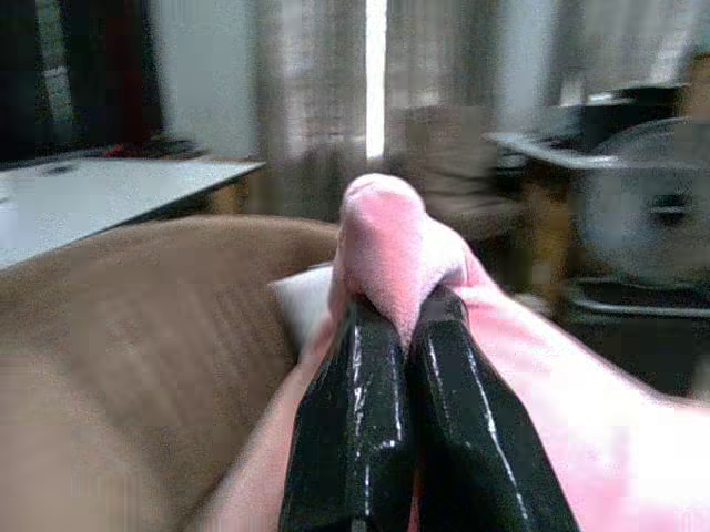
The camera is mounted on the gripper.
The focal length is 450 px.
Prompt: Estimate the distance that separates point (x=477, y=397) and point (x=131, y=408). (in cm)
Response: 61.5

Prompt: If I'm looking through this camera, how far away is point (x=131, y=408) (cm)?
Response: 57.2

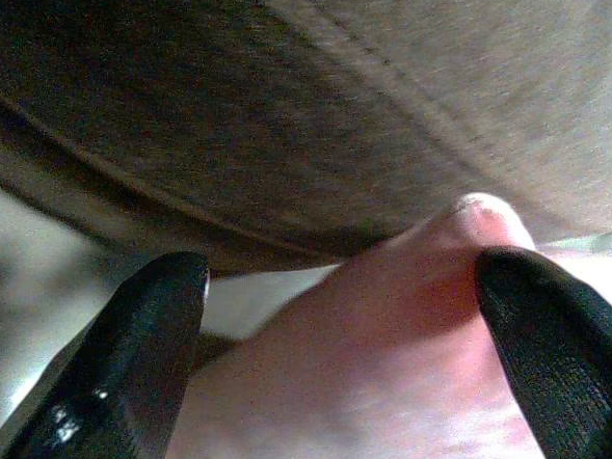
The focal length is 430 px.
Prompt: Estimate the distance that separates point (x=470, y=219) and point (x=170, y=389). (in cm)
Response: 7.6

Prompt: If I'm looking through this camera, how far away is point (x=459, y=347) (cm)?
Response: 10.6

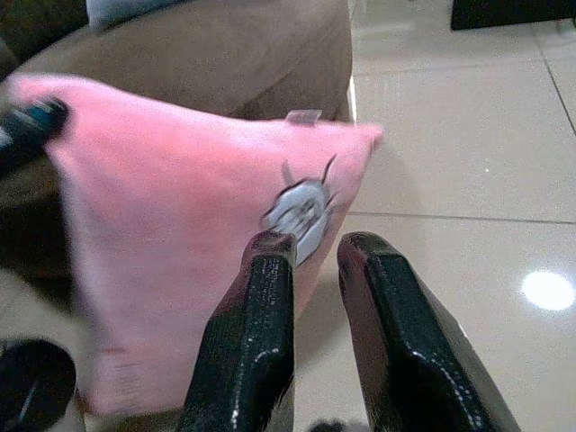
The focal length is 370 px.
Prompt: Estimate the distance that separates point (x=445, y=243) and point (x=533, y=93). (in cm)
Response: 49.8

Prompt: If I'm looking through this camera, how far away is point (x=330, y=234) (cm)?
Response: 38.5

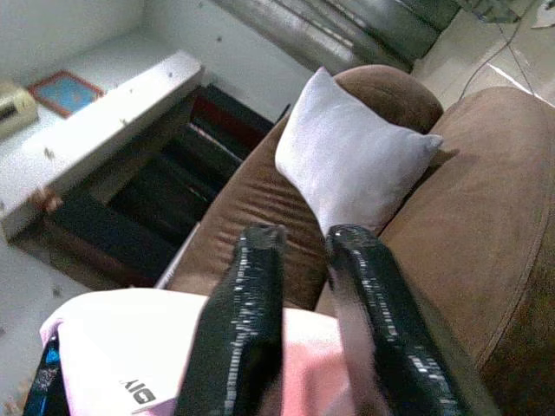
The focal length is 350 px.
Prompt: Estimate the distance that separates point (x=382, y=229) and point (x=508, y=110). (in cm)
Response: 28.2

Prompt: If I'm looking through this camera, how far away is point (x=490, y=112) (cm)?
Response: 59.5

